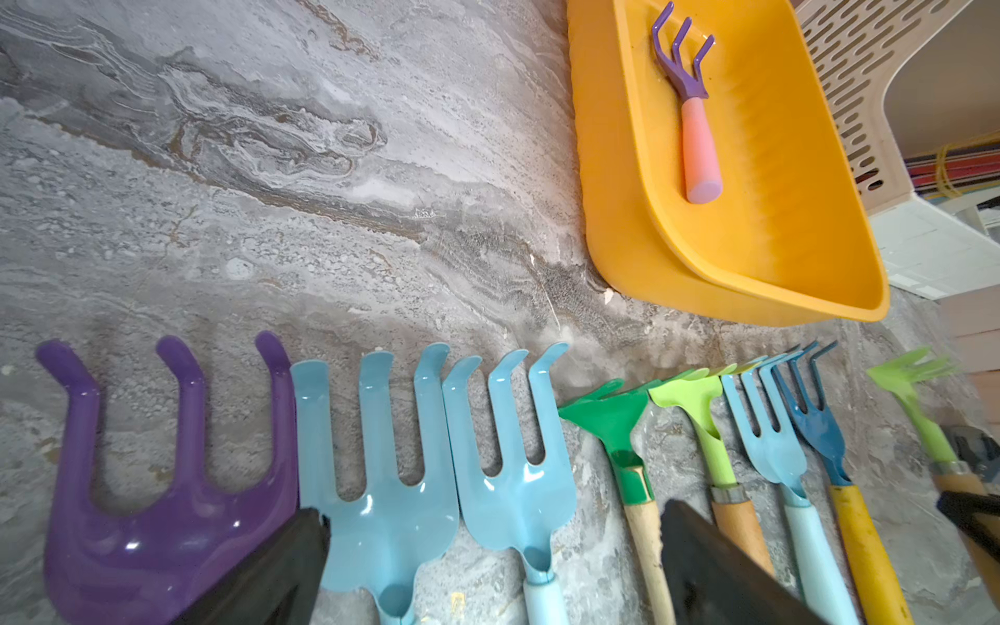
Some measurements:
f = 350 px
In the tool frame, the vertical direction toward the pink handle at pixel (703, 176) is up.
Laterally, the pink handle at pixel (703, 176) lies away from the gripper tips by 17cm to the right.
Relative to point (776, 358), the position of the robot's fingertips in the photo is lower.
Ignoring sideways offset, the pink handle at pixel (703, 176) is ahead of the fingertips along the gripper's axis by 24cm.
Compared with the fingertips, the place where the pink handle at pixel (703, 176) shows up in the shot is higher.
